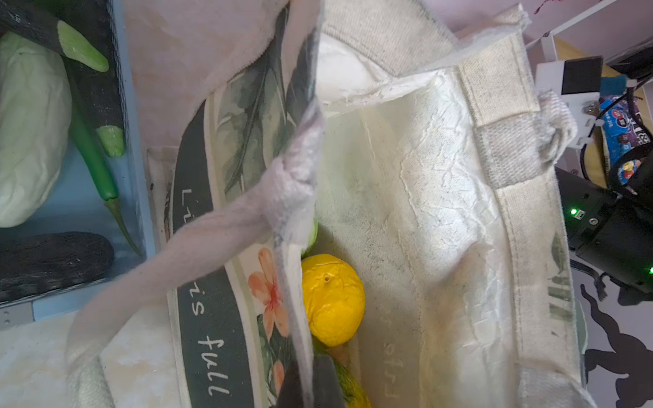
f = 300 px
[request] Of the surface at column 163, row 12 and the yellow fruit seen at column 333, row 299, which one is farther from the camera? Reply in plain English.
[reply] The surface at column 163, row 12 is the more distant one.
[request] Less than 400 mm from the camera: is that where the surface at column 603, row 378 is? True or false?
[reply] false
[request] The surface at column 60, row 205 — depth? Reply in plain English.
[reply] About 228 mm.
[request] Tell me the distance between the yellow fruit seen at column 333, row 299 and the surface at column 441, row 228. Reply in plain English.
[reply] That's roughly 98 mm.
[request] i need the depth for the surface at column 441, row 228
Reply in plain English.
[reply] The surface at column 441, row 228 sits about 225 mm away.
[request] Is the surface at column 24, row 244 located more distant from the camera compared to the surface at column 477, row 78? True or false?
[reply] true
